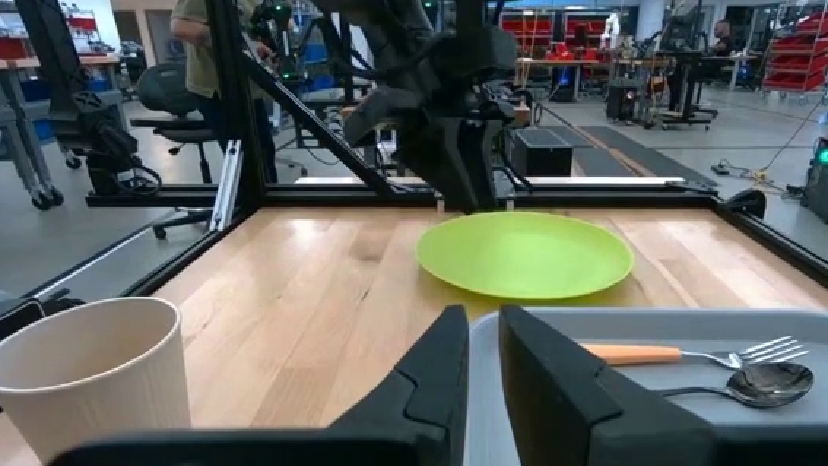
Q1. One person says the spoon at 764,386 is left of the tan cup at 70,386 in the camera view; another says right. Which word did the mistaken person use: right or left?
Options: right | left
A1. left

Q2. Sweeping your gaze from the left side of the picture, which of the spoon at 764,386 or the tan cup at 70,386 would you notice later?
Options: the spoon | the tan cup
A2. the spoon

Q3. If the gripper closed right now aiming at the orange-handled fork at 782,349, on which side of the orange-handled fork at 782,349, from the camera's view, would the gripper close, right or left?
Options: left | right
A3. left

Q4. Does `assert z(the spoon at 764,386) >= z(the tan cup at 70,386)` pass, with z the distance along the camera's optical axis?
Options: no | yes
A4. yes

